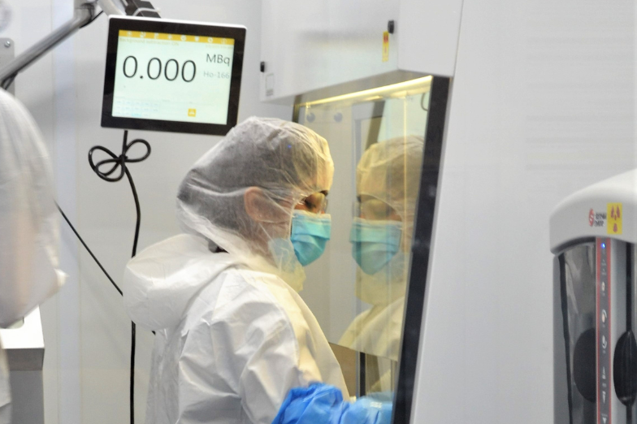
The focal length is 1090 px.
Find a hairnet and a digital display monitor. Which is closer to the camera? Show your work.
Hairnet: pixel (273, 182), depth ≈ 197.6 cm
Digital display monitor: pixel (172, 75), depth ≈ 220.7 cm
Depths: 197.6 < 220.7
Closer: hairnet
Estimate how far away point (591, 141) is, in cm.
173.7
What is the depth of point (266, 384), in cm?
175.1
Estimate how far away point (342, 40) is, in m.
1.915
